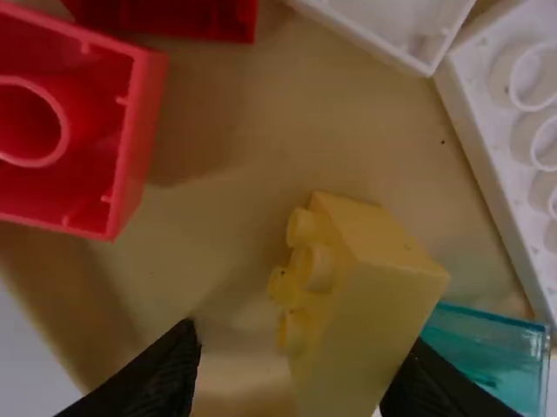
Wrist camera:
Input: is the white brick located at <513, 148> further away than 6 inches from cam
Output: No
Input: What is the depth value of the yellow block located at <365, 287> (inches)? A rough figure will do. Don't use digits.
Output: Two inches
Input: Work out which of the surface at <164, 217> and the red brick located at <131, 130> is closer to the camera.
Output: The red brick located at <131, 130>
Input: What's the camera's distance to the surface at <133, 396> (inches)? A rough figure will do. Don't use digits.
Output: Two inches
